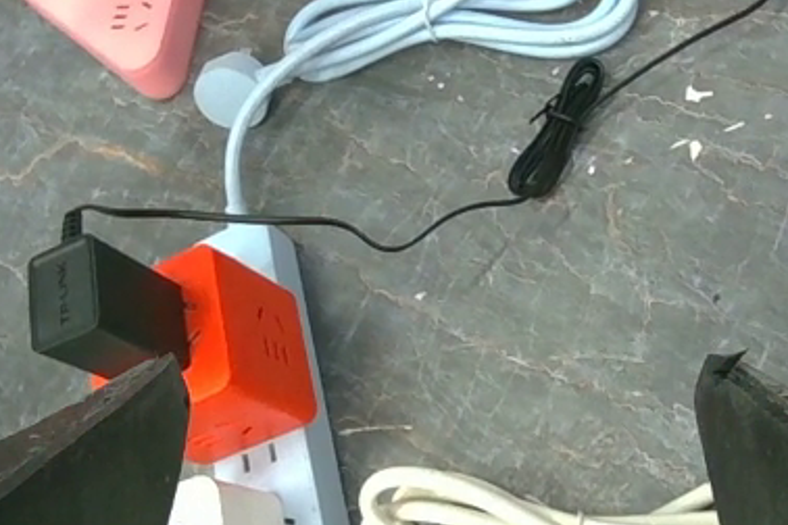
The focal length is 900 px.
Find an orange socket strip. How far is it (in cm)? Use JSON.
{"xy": [249, 376], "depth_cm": 31.7}
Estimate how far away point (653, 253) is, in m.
0.353
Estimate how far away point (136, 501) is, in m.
0.126
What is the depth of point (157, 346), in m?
0.298
